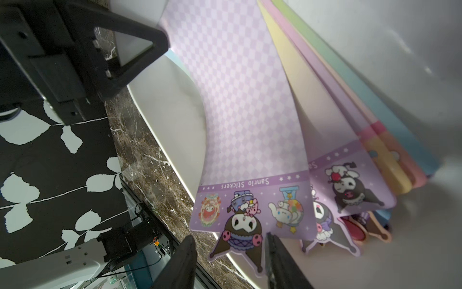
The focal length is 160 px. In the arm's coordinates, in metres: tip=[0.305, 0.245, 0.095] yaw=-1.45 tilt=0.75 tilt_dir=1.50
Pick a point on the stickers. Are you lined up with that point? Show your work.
Stickers: at (237, 100)
Going straight down, the gripper lands at: (252, 218)
Offset right in the image ≈ -0.051 m
Offset up in the image ≈ 0.069 m
Image right, in the arm's axes = (cos(yaw), sin(yaw)) = (cos(-1.45), sin(-1.45)) = (0.121, -0.993)
Image up, in the arm's axes = (-sin(yaw), cos(yaw)) = (0.993, 0.121)
Move = offset right × image right + offset up × image up = -0.051 × (0.121, -0.993) + 0.069 × (0.993, 0.121) = (0.062, 0.059) m
Goal = tip + move = (0.305, 0.245) + (0.062, 0.059) = (0.367, 0.304) m
Length of the move = √(0.062² + 0.059²) = 0.086 m
Lined up (within 0.02 m)? 0.086 ≥ 0.02, so no
